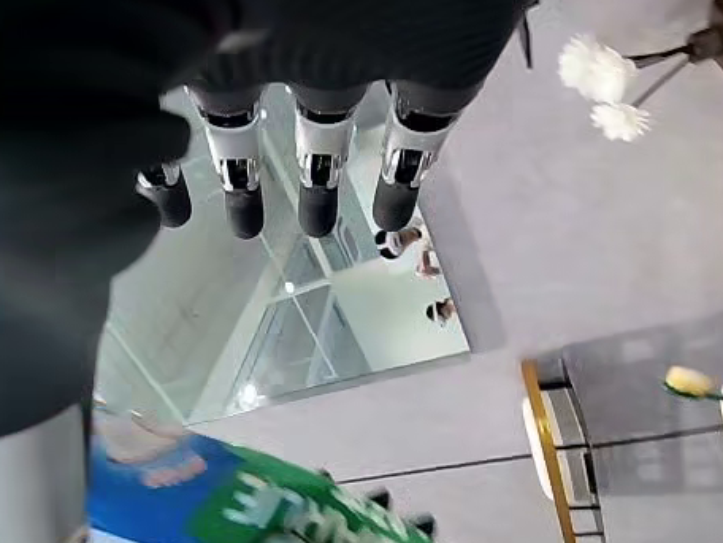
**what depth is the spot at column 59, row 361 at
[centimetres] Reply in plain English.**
The camera is separated from the spot at column 59, row 361 by 6.2 centimetres.

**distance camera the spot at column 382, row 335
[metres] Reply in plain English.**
In camera coordinates, the spot at column 382, row 335 has a depth of 0.716 metres.

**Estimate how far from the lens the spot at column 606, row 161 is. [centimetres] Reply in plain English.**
The z-distance from the camera to the spot at column 606, row 161 is 57.5 centimetres.

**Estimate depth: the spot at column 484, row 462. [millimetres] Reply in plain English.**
The estimated depth of the spot at column 484, row 462 from the camera is 804 millimetres.

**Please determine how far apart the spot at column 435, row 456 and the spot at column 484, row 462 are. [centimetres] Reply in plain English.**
A string stretched from the spot at column 435, row 456 to the spot at column 484, row 462 would measure 7.5 centimetres.

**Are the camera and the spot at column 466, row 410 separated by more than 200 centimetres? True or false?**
false

